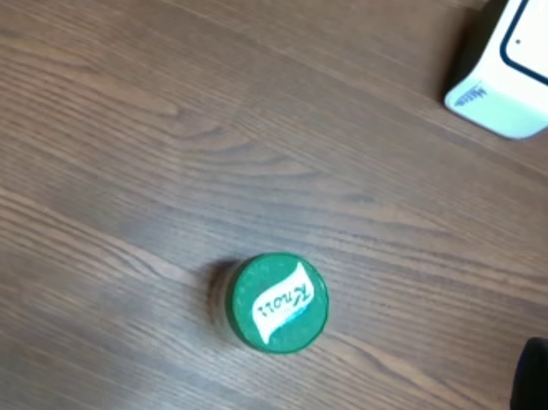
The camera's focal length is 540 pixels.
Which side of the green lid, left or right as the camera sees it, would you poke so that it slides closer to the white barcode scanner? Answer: left
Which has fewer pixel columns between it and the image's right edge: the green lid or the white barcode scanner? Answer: the white barcode scanner
